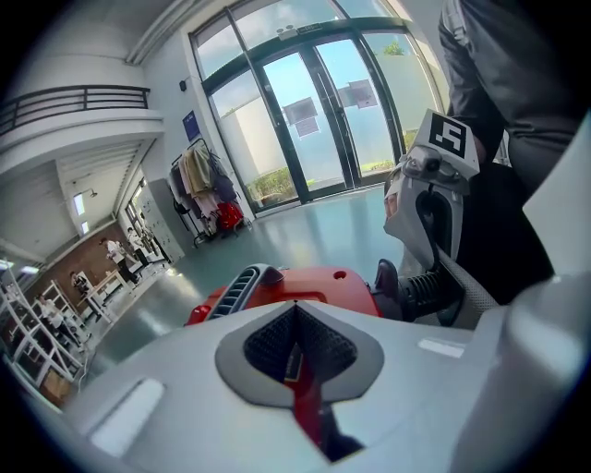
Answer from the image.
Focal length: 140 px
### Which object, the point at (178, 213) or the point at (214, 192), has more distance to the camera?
Between the point at (214, 192) and the point at (178, 213), the one that lies farther from the camera is the point at (178, 213).

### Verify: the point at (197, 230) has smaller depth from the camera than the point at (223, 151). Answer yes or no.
No

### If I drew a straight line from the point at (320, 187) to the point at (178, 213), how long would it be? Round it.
Straight-line distance, the point at (320, 187) to the point at (178, 213): 2.5 metres.

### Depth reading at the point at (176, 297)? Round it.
From the viewpoint of this photo, the point at (176, 297) is 0.9 metres away.

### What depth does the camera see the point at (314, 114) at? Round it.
From where the picture was taken, the point at (314, 114) is about 1.5 metres away.

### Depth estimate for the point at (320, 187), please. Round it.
The depth at the point at (320, 187) is 2.0 metres.

